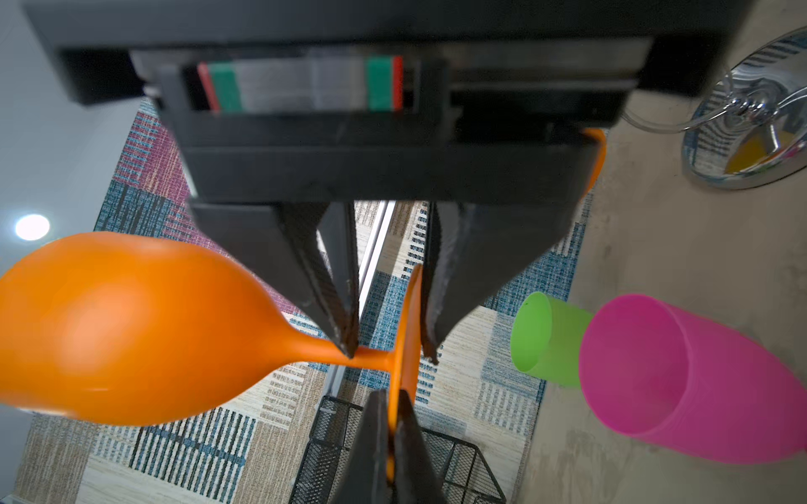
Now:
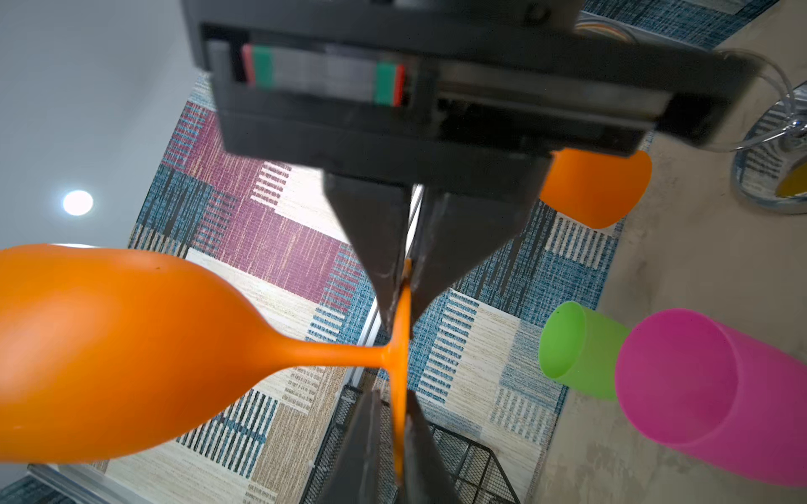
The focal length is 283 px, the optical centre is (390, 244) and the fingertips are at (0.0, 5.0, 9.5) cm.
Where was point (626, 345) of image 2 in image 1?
[587, 334]
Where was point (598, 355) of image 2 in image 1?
[562, 345]
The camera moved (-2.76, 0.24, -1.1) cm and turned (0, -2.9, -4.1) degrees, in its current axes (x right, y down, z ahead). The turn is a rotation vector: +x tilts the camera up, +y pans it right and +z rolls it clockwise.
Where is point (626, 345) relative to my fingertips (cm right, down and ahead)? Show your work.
Same point in image 1: (587, 334)
Lens distortion: small
Without the rotation = (587, 334) rotated by (0, 2.9, 4.1) degrees = (602, 352)
Shift in x = 602 − 626 = -24 px
Pixels from centre = 602 − 390 = 212 px
Depth = (focal length × move right − pixels from centre × move ahead) / shift = (283 × (-2.76) − 212 × (-1.1)) / (-24) = (-781.08 − (-233.2)) / (-24) = -547.88 / (-24) = 22.8 cm
Right of the camera ≈ 19.1 cm
Down from the camera ≈ 7.7 cm
Offset = (right, down, depth) − fingertips = (19.1, 7.7, 22.8) − (0.0, 5.0, 9.5) = (19.1, 2.7, 13.3) cm
Between the fingers? no
